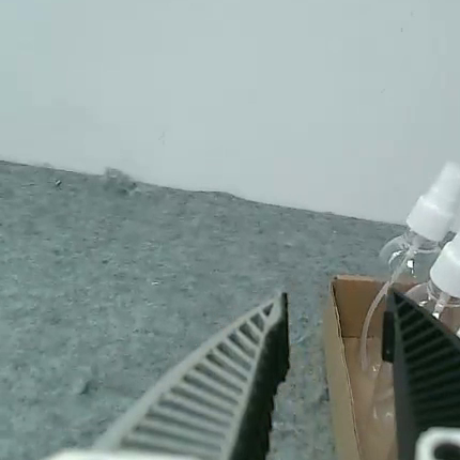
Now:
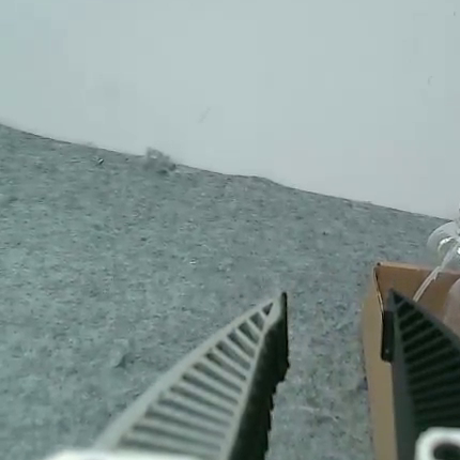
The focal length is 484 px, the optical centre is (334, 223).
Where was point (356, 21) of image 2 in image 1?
[310, 38]
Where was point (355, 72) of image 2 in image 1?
[311, 86]
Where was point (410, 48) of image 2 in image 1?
[363, 63]
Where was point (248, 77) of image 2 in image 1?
[206, 94]
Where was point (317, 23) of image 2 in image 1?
[271, 40]
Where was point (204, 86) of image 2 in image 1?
[162, 103]
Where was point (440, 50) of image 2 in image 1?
[392, 64]
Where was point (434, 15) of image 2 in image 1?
[385, 31]
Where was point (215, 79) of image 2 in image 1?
[172, 97]
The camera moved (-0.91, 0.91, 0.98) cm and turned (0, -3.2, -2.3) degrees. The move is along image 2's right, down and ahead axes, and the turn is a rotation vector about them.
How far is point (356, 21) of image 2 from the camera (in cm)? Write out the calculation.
Same point in image 1: (310, 38)
Lens distortion: small
Without the rotation = (310, 38) rotated by (0, 3.2, 2.3) degrees = (344, 38)
Parallax in y = 38 - 21 = 17 px
Pixels from centre = 38 - 223 = -185 px
Depth = (focal length * move down - pixels from centre * move ahead) / parallax = (484 * 0.91 - (-185) * 0.98) / 17 = (440.44 - (-181.3)) / 17 = 621.74 / 17 = 36.6 cm
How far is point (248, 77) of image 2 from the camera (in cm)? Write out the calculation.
Same point in image 1: (206, 94)
Lens distortion: small
Without the rotation = (206, 94) rotated by (0, 3.2, 2.3) degrees = (240, 91)
Parallax in y = 91 - 77 = 14 px
Pixels from centre = 91 - 223 = -132 px
Depth = (focal length * move down - pixels from centre * move ahead) / parallax = (484 * 0.91 - (-132) * 0.98) / 14 = (440.44 - (-129.36)) / 14 = 569.8 / 14 = 40.7 cm
